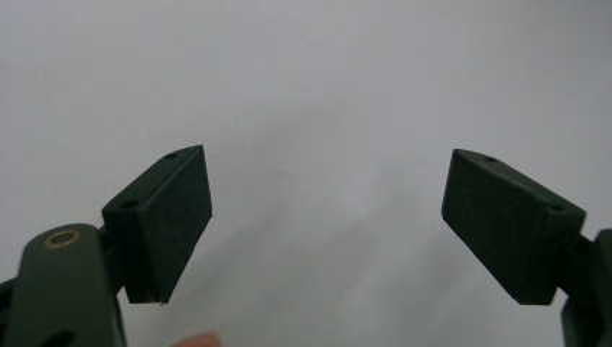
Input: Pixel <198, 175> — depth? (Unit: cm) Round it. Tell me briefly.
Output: The camera is 9 centimetres from pixel <198, 175>.
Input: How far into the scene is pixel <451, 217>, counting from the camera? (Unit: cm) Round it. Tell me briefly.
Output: About 10 centimetres from the camera.
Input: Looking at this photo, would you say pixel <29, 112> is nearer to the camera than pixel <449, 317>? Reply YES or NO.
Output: NO
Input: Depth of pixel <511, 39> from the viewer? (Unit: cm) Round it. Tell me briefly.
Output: Around 19 centimetres.
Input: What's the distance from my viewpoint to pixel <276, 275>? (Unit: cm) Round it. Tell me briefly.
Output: Roughly 12 centimetres from the viewpoint.
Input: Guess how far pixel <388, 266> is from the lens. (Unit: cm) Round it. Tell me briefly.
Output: 12 centimetres.
